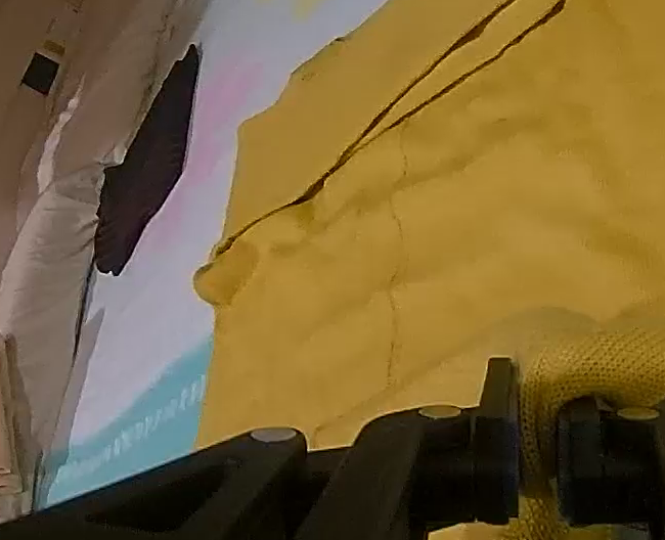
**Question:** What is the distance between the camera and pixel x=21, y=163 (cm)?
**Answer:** Approx. 123.2 centimeters

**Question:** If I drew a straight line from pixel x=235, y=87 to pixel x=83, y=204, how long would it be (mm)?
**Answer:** Approx. 357 millimeters

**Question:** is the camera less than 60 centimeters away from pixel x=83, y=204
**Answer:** No

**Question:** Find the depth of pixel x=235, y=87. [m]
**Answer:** Approx. 0.714 meters

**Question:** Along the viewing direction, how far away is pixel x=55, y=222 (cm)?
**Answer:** Approx. 94.9 centimeters

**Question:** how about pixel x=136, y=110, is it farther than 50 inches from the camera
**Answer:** No

